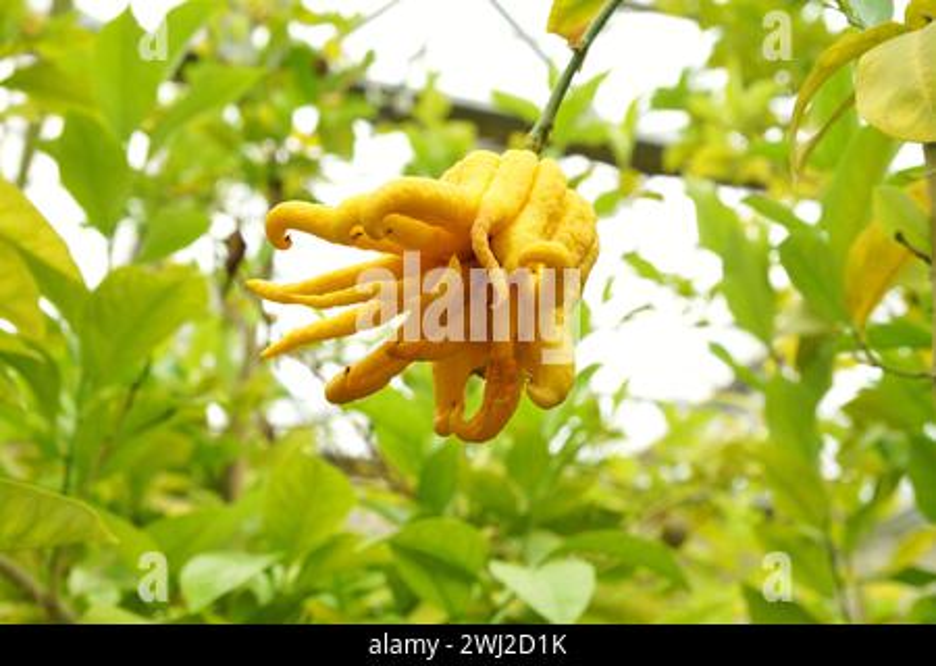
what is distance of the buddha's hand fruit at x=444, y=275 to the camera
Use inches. 30.1 inches
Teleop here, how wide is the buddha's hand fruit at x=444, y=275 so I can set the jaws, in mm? 113 millimeters
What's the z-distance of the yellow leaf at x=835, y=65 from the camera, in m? 0.833 meters
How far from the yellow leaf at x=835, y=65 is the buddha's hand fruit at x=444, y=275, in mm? 216 millimeters
